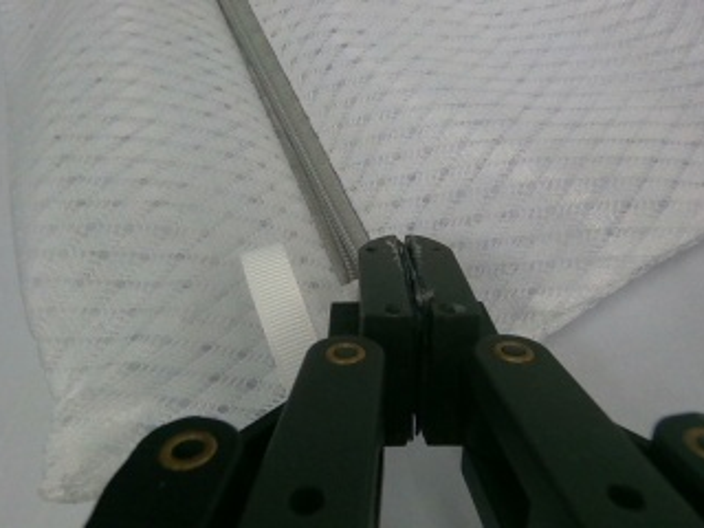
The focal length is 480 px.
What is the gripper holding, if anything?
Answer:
Nothing that can be seen
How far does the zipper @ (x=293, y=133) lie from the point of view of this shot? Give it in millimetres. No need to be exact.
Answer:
134 mm
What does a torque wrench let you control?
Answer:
How tightly a bolt is turned
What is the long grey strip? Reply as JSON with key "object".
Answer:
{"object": "zipper"}
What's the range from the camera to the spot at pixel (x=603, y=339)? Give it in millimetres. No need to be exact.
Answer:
102 mm
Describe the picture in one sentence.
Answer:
A closed black gripper is over a white mesh fabric item with a grey zipper and a small white tag, lying on a pale surface.
